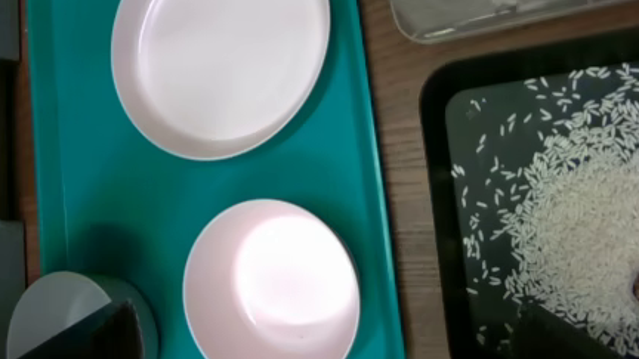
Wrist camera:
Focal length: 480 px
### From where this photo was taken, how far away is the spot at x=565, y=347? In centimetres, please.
It's about 7.5 cm away.

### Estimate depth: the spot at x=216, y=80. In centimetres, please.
It's about 36.6 cm away.

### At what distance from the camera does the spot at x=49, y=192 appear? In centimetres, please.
That's 41.9 cm.

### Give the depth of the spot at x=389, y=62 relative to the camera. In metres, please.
Approximately 0.323 m.

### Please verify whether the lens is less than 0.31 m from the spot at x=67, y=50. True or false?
False

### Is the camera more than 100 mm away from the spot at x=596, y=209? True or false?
True

